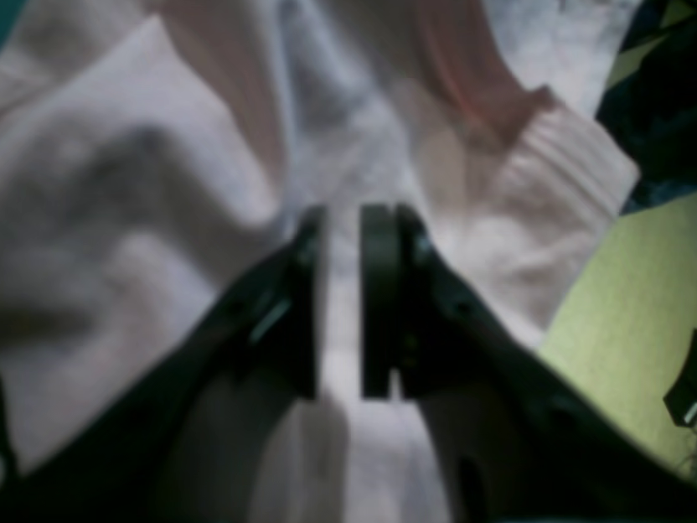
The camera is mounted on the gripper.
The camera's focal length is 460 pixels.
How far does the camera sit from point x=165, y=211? 12.8 centimetres
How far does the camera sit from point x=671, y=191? 87.2 centimetres
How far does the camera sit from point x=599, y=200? 18.6 centimetres
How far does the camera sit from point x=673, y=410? 148.4 centimetres
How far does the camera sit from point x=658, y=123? 81.0 centimetres
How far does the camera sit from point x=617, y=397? 137.5 centimetres
